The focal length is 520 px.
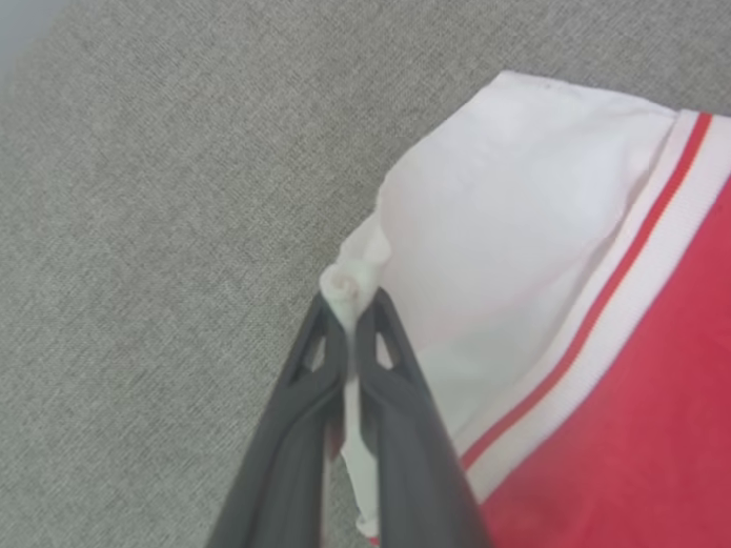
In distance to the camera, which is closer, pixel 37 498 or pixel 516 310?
pixel 516 310

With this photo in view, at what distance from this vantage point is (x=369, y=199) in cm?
17.3

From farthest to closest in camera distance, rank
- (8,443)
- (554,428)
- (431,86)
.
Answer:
(8,443)
(431,86)
(554,428)

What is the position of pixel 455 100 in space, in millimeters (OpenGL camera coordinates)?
(31, 59, -171)

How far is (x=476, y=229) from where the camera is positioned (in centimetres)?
15.8

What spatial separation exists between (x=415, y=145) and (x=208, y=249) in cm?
8.1

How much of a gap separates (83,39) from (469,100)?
165 millimetres

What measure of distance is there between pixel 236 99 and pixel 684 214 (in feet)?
0.507

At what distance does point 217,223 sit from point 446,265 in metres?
0.084

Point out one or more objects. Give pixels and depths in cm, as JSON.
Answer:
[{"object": "white sleeve", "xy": [528, 217], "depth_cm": 15.5}]

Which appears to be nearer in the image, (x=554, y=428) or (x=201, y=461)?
(x=554, y=428)

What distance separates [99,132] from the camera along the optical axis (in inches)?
7.98

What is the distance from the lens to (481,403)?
156mm

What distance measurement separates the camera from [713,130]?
0.143 meters

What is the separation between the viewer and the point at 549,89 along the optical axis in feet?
0.531

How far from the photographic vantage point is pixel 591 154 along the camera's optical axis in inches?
6.02

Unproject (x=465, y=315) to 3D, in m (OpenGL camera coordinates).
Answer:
(0.031, -0.012, -0.156)

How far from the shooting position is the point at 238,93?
0.621 ft
